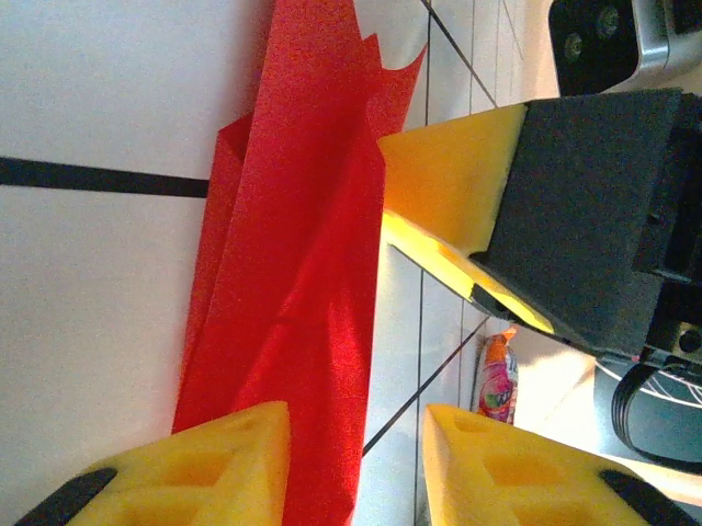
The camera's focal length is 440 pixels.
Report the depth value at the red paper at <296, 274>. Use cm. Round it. 12 centimeters.
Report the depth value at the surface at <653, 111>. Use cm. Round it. 9 centimeters.
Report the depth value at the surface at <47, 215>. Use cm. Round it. 7 centimeters.
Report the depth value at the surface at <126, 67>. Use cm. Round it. 8 centimeters.
